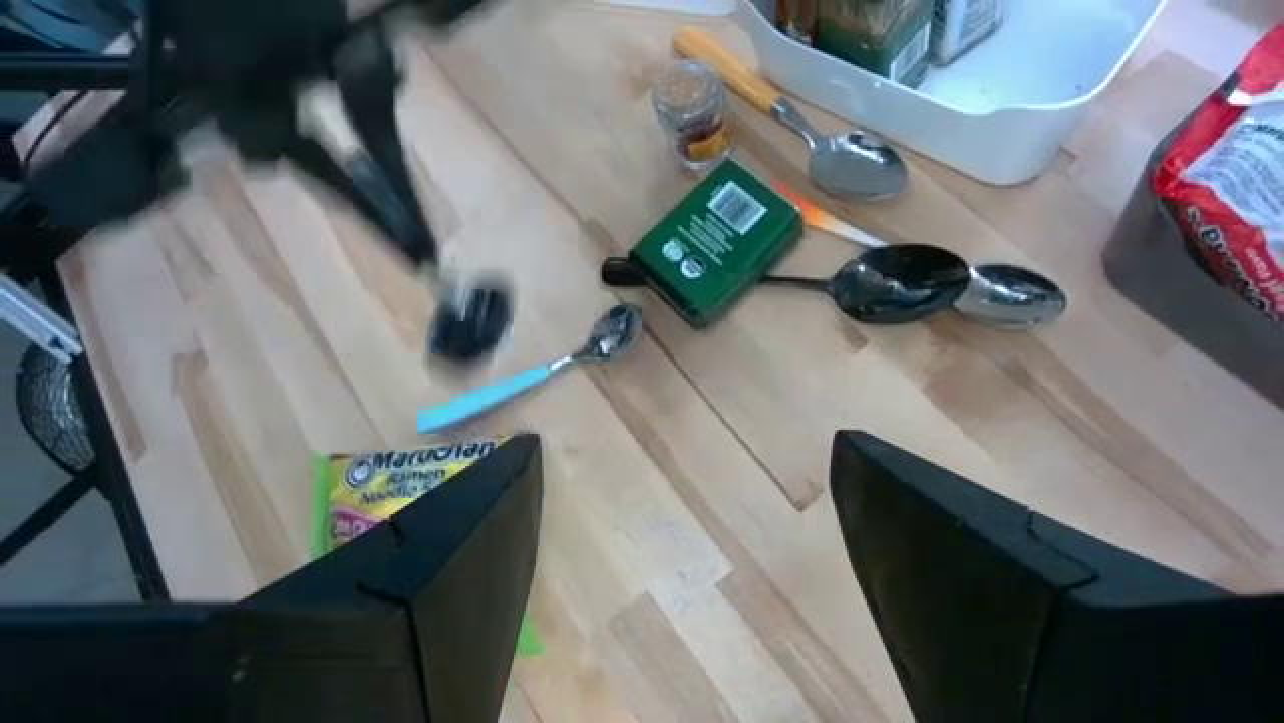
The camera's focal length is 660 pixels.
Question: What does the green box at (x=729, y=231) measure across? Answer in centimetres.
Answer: Somewhere near 8.1 centimetres.

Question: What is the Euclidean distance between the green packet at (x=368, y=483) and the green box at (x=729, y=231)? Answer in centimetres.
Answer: roughly 24.8 centimetres

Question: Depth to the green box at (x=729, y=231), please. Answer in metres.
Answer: The green box at (x=729, y=231) sits about 0.354 metres away.

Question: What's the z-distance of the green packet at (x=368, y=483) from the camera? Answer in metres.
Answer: The depth is 0.372 metres.

